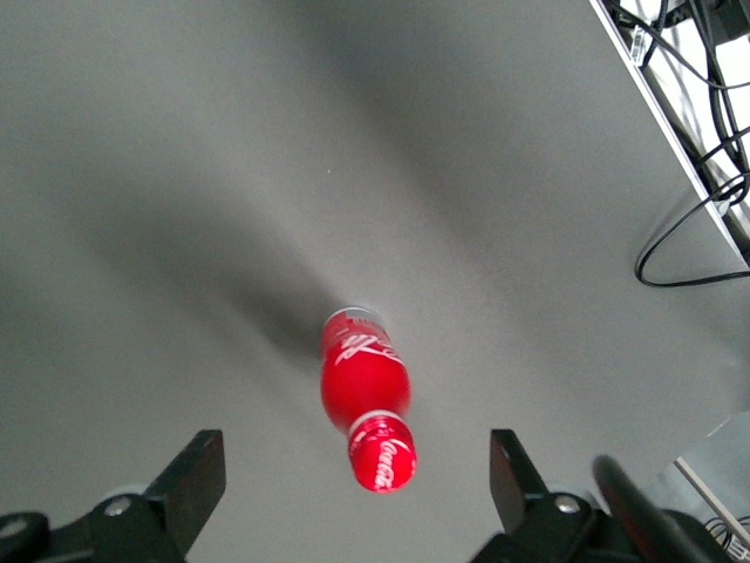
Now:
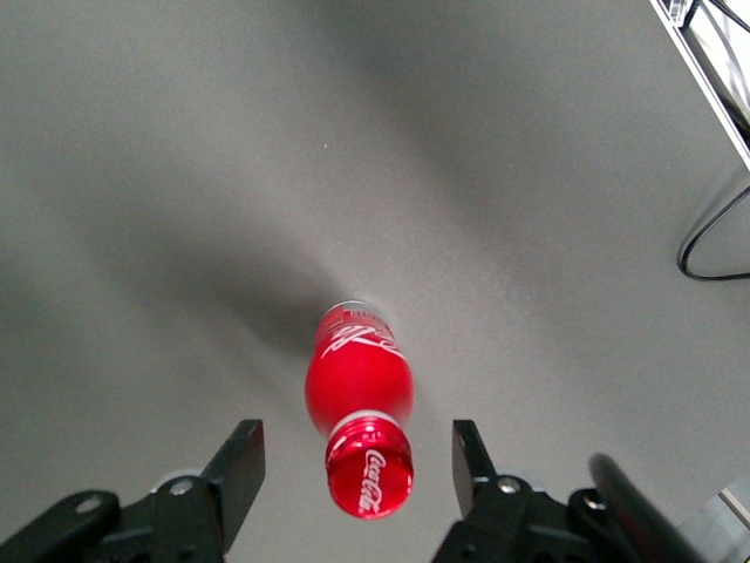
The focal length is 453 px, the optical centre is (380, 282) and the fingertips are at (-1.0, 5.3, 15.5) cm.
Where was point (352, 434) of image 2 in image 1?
[369, 430]
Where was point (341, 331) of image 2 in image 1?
[349, 340]
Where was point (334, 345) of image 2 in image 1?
[345, 354]
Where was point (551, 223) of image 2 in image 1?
[526, 238]
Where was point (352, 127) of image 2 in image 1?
[350, 152]
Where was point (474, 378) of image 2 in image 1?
[458, 373]
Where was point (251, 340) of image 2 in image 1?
[255, 341]
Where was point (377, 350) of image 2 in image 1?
[382, 358]
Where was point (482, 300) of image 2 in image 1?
[465, 306]
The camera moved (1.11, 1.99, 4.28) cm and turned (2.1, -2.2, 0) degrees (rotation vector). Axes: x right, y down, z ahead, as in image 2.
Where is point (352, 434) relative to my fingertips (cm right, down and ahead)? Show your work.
Match in image 1: (369, 430)
Lens distortion: small
With the camera's turn undone = (369, 430) rotated by (-2.1, 2.2, 0) degrees = (386, 449)
Parallax in x = 386 - 352 = 34 px
Pixels from centre = 386 - 380 = 6 px
Depth = (focal length * move right - pixels from centre * move ahead) / parallax = (453 * 1.11 - 6 * 4.28) / 34 = (502.83 - 25.68) / 34 = 477.15 / 34 = 14.0 cm
Right of the camera = (x - centre x) * depth / focal length = (352 - 380) * 14.0 / 453 = -0.9 cm
Down from the camera = (y - centre y) * depth / focal length = (434 - 282) * 14.0 / 453 = 4.7 cm
Offset = (right, down, depth) - fingertips = (-0.9, 4.7, 14.0) - (-1.0, 5.3, 15.5) = (0.1, -0.6, -1.5) cm
Between the fingers? yes
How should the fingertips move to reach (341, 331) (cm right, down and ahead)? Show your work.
Match in image 1: (349, 340)
Lens distortion: small
With the camera's turn undone = (349, 340) rotated by (-2.1, 2.2, 0) degrees = (366, 357)
Parallax in y = 357 - 331 = 26 px
Pixels from centre = 357 - 282 = 75 px
Depth = (focal length * move down - pixels from centre * move ahead) / parallax = (453 * 1.99 - 75 * 4.28) / 26 = (901.47 - 321) / 26 = 580.47 / 26 = 22.3 cm
Right of the camera = (x - centre x) * depth / focal length = (341 - 380) * 22.3 / 453 = -1.9 cm
Down from the camera = (y - centre y) * depth / focal length = (331 - 282) * 22.3 / 453 = 2.4 cm
Offset = (right, down, depth) - fingertips = (-1.9, 2.4, 22.3) - (-1.0, 5.3, 15.5) = (-0.9, -2.9, 6.8) cm
Between the fingers? no
